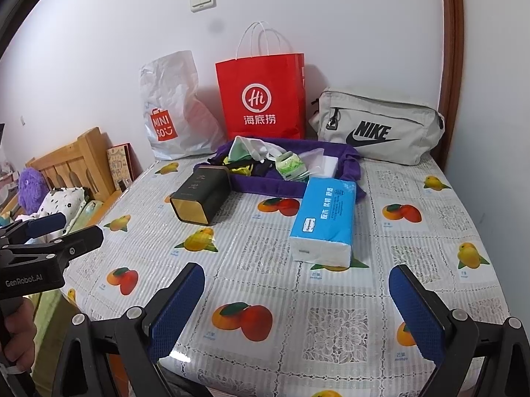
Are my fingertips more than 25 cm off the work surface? no
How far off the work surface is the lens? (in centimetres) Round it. 29 cm
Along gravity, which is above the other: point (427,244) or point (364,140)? point (364,140)
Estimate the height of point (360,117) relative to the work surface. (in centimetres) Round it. 11 cm
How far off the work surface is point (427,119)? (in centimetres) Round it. 13 cm
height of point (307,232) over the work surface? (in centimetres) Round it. 6 cm
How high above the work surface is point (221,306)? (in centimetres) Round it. 0 cm
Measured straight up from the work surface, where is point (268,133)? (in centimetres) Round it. 5 cm
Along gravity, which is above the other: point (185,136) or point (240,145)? point (185,136)
